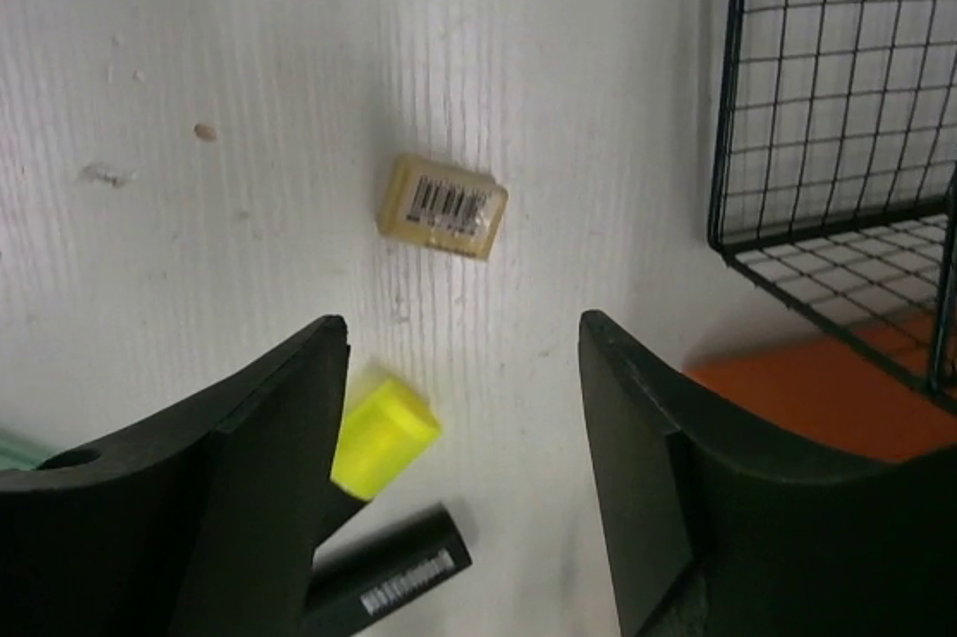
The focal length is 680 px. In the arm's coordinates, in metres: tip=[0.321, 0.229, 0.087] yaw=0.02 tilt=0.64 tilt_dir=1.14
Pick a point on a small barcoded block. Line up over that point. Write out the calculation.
Small barcoded block: pixel (440, 206)
Spot straight below the gripper: (408, 246)
Gap right in the image ≈ 0.008 m
Gap up in the image ≈ 0.015 m
Image right, in the arm's axes = (cos(yaw), sin(yaw)) = (cos(0.02), sin(0.02)) = (1.000, 0.020)
Image up, in the arm's axes = (-sin(yaw), cos(yaw)) = (-0.020, 1.000)
Move = gap right · image right + gap up · image up = 0.008 · (1.000, 0.020) + 0.015 · (-0.020, 1.000) = (0.008, 0.015) m
Target = tip + move = (0.321, 0.229) + (0.008, 0.015) = (0.329, 0.244) m
Length of the move = √(0.008² + 0.015²) = 0.017 m
Lined up before the move (within 0.02 m)? 0.017 < 0.02, so yes
